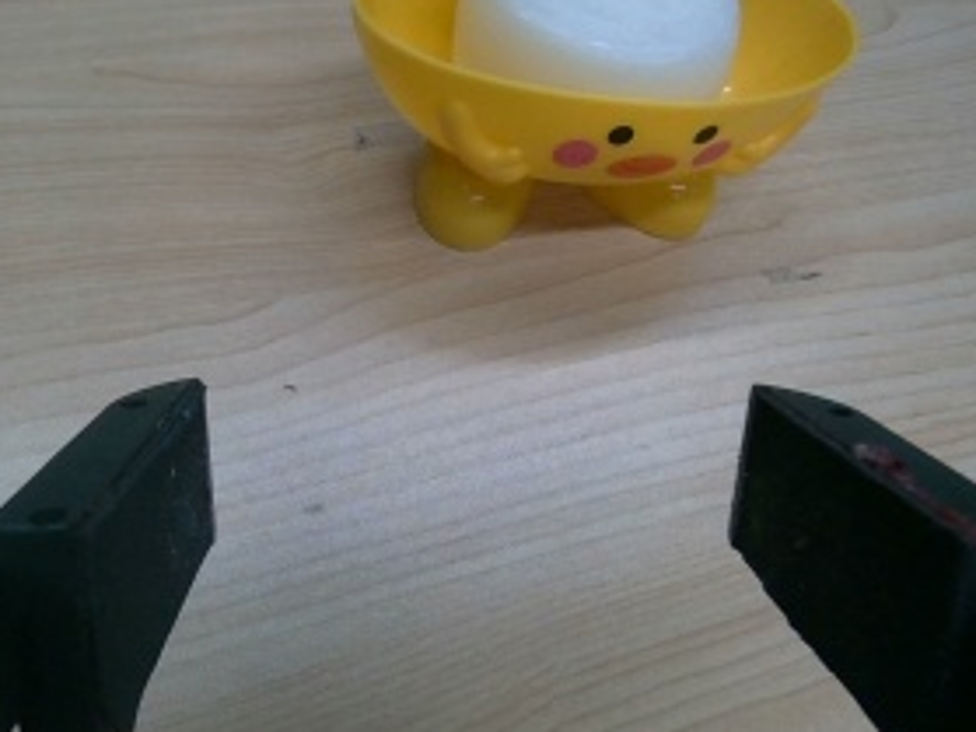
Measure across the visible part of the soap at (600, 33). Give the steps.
Actual span: about 6.4 cm
Opposite edges: (456, 33), (736, 33)
Span in pixels = 736 - 456 = 280 px
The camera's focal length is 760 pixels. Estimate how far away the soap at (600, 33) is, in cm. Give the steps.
Distance = focal length * actual span / span in pixels = 760 * 6.4 / 280 = 17.4 cm
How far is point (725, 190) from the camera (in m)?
0.236
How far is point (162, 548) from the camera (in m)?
0.082
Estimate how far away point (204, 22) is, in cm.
24.5
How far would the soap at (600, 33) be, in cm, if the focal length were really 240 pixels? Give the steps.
Distance = focal length * actual span / span in pixels = 240 * 6.4 / 280 = 5.5 cm
